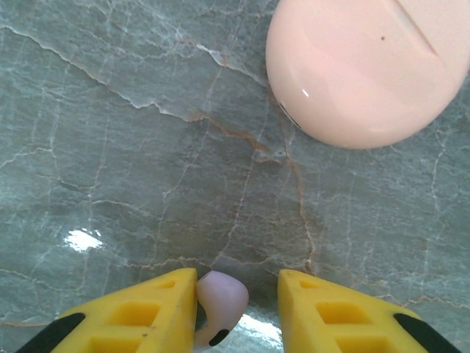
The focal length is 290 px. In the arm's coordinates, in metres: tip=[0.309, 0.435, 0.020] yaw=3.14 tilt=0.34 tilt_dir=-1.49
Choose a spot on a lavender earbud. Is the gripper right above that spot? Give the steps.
Lavender earbud: at (222, 296)
Spot straight below the gripper: (239, 282)
Error right in the picture ≈ -0.004 m
Error up in the picture ≈ 0.001 m
Picture right, in the arm's axes = (cos(yaw), sin(yaw)) = (cos(3.14), sin(3.14)) = (-1.000, 0.002)
Picture up, in the arm's axes = (-sin(yaw), cos(yaw)) = (-0.002, -1.000)
Move = error right × picture right + error up × picture up = -0.004 × (-1.000, 0.002) + 0.001 × (-0.002, -1.000) = (0.004, -0.001) m
New position = tip + move = (0.309, 0.435) + (0.004, -0.001) = (0.313, 0.434) m
Distance to move = √(0.004² + (-0.001)²) = 0.004 m
Lined up (within 0.02 m)? 0.004 < 0.02, so yes
